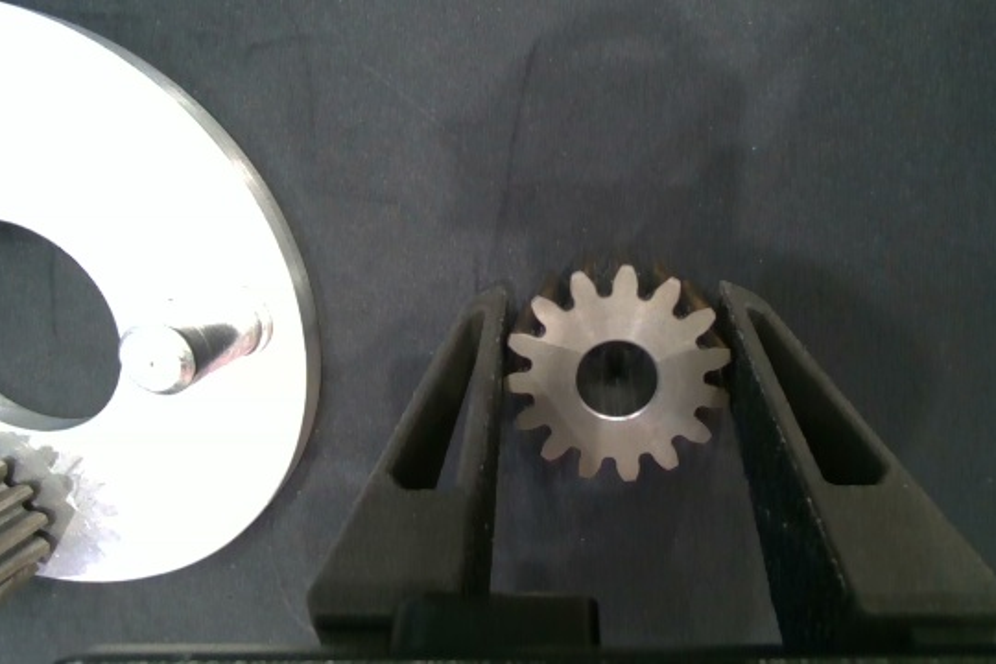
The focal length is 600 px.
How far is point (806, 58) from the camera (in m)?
0.11
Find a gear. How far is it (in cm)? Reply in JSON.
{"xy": [626, 321], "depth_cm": 10.6}
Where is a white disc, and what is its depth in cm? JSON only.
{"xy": [96, 163], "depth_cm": 12.2}
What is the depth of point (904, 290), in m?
0.12
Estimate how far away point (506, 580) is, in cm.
15.2
